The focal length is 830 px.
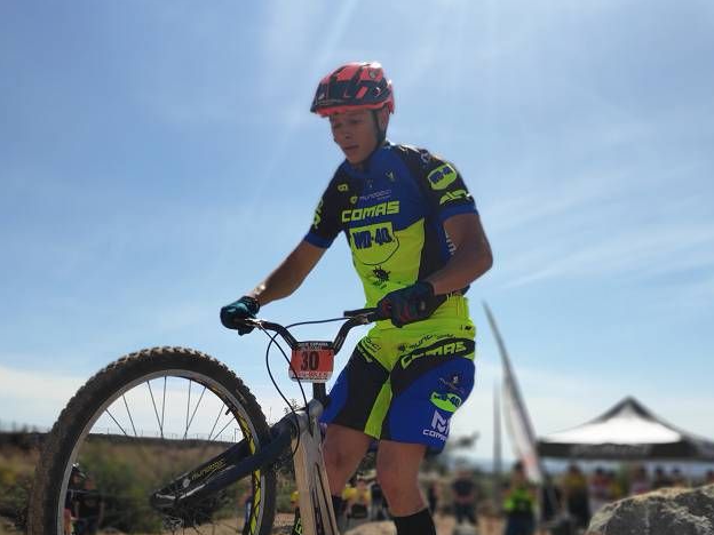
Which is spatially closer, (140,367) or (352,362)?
(140,367)

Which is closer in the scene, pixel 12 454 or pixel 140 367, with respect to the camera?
pixel 140 367

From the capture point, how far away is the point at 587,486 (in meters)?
22.1

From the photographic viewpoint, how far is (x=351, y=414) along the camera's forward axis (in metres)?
3.29

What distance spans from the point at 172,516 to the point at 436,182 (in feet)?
5.49

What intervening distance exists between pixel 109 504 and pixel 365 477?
121 cm

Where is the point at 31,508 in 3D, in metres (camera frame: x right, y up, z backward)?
(-0.99, -0.73, -2.47)

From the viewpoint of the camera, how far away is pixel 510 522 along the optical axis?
52.7ft

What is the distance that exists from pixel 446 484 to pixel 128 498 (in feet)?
116

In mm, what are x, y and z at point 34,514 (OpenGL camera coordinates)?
(-968, -745, -2447)

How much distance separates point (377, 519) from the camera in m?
8.36

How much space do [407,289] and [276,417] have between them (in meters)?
0.75

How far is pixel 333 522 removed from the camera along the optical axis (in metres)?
3.12

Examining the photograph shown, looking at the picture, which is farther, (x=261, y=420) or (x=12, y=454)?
(x=12, y=454)

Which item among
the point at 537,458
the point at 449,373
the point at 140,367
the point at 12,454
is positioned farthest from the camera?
the point at 12,454

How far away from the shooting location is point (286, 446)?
9.85 ft

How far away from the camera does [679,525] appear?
3.92 meters

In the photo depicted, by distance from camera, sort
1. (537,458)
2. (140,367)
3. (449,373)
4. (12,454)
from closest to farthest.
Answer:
1. (140,367)
2. (449,373)
3. (537,458)
4. (12,454)

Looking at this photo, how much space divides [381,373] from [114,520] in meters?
1.51

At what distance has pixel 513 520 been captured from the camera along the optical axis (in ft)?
52.4

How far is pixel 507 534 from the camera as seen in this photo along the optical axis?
1627cm

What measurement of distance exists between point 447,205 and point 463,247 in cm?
21

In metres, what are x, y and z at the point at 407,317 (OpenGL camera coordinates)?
(0.18, -0.18, -2.91)
